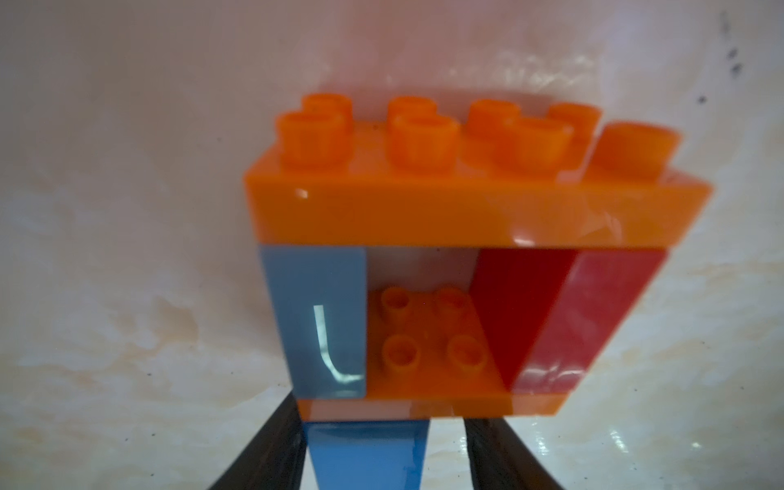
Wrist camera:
What's the range from the camera to the light blue brick at pixel <363, 455> in centimetres? Roughly is fine. Return JSON.
Answer:
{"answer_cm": 9}
